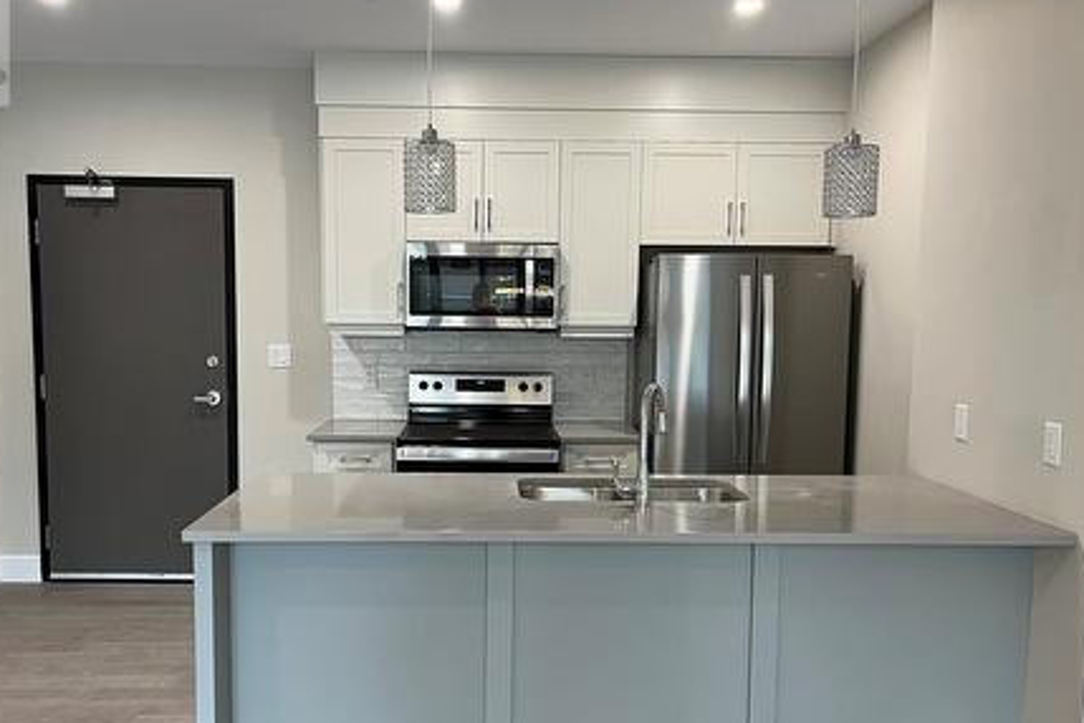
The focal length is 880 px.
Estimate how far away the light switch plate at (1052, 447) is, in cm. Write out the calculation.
Opposite edges: (1053, 420), (1052, 467)
Real span ≈ 13.0 cm
Span in pixels = √((1053 - 1052)² + (467 - 420)²) = 47 px
Depth = focal length × real span / span in pixels = 880 × 13.0 / 47 = 243.4 cm
